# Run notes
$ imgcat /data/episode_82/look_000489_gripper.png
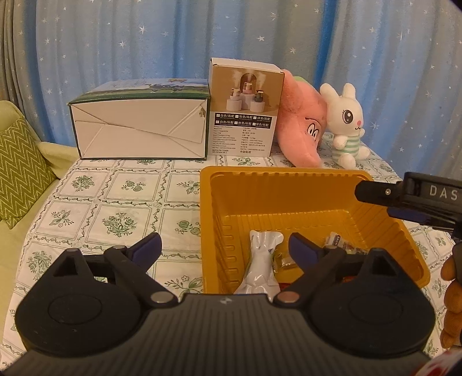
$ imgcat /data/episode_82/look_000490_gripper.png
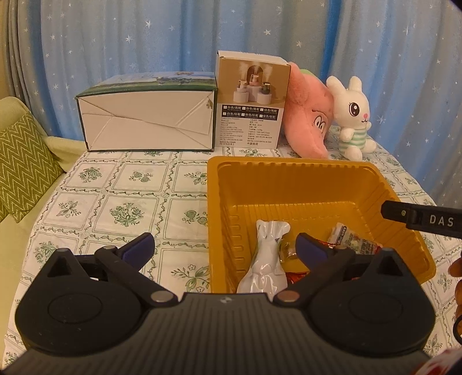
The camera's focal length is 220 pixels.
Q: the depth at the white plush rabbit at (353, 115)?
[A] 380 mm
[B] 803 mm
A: A
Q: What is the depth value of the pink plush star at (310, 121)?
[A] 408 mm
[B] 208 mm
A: A
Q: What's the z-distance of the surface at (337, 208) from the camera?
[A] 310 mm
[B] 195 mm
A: A
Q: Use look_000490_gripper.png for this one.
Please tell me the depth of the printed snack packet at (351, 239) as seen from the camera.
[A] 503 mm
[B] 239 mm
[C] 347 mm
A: B
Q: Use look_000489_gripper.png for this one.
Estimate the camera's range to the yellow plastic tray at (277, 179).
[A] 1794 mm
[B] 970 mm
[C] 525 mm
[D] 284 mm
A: D
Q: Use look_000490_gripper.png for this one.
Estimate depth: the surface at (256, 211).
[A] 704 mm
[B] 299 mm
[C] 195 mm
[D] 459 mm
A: B
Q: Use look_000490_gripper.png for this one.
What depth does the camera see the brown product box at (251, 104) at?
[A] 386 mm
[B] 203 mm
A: A
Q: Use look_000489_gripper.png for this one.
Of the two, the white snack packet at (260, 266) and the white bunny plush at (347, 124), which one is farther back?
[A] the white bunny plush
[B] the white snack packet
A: A
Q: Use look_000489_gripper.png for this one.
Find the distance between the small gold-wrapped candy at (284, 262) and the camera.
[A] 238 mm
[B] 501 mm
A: A
